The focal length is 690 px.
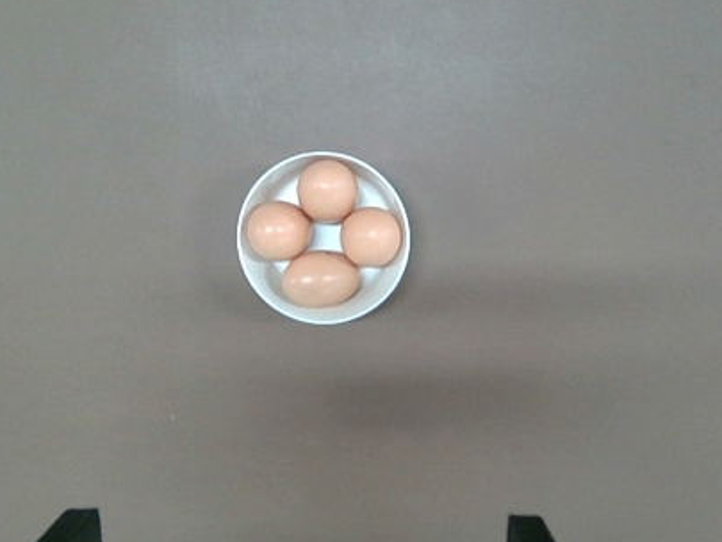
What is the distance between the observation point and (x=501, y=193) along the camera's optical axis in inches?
20.10

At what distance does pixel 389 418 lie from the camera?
0.544m

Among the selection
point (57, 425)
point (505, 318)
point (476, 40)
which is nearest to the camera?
point (476, 40)

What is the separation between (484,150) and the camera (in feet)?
1.660

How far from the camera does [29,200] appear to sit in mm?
531

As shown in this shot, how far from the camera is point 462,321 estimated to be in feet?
1.732

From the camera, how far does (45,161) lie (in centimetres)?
52.5

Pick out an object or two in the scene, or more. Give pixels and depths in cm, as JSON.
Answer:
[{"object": "bowl", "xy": [323, 238], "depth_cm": 50.8}]

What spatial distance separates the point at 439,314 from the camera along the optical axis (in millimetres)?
528

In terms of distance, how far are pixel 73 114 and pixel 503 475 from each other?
434 millimetres

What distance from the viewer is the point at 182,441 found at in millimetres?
557

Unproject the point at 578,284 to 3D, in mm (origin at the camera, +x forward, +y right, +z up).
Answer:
(518, 163, -10)

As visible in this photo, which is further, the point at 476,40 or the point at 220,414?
the point at 220,414

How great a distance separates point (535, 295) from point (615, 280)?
60mm

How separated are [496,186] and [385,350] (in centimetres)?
15.0

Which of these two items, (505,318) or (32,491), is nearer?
(505,318)

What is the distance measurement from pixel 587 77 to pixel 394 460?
1.065ft

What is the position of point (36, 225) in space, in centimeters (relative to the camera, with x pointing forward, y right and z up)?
(53.4, -25.3, 3.5)
